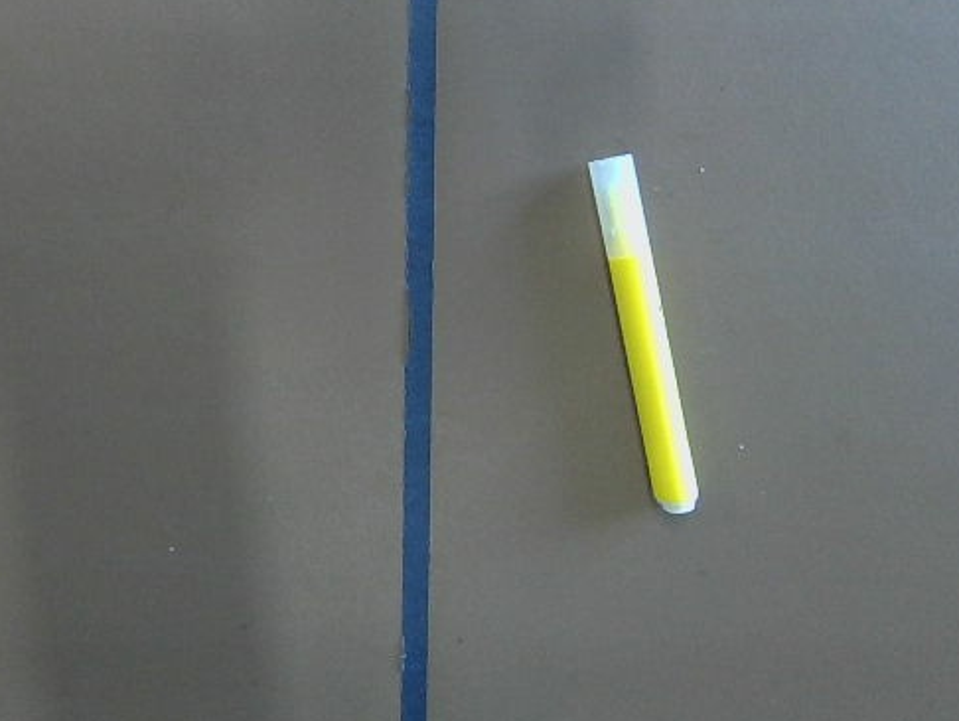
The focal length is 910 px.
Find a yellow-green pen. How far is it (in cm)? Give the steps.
Position in the image: (614, 176)
Edge pixels: (610, 159), (680, 512)
Apparent span = √((680 − 610)² + (512 − 159)²) = 360 px
Actual span ≈ 13.2 cm
Depth = focal length × actual span ÷ apparent span = 910 × 13.2 ÷ 360 = 33.4 cm
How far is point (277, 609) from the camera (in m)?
0.349
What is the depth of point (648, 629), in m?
0.348
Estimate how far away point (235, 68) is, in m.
0.331
